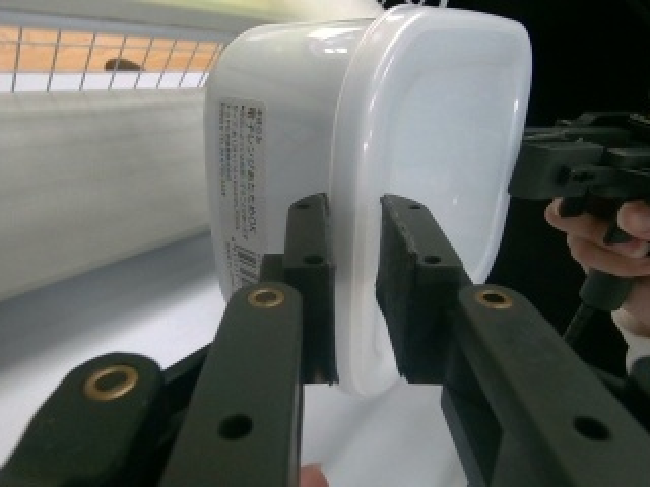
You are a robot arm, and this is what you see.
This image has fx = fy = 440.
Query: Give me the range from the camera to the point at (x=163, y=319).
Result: Somewhere near 31.3 centimeters.
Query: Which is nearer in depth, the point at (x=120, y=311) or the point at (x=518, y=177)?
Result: The point at (x=518, y=177) is closer to the camera.
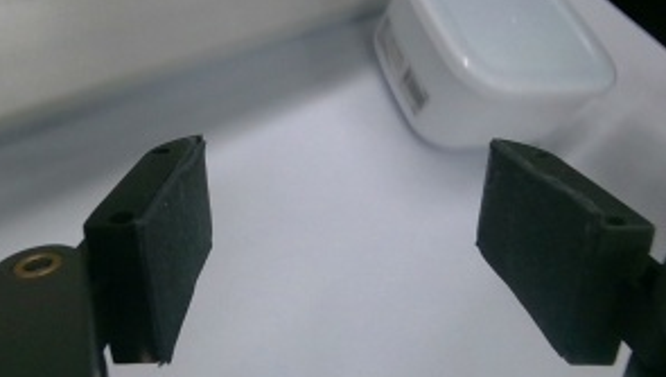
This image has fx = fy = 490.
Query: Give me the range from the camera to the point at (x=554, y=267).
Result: Somewhere near 8.8 centimeters.
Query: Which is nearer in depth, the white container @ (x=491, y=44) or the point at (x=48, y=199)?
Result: The point at (x=48, y=199) is closer to the camera.
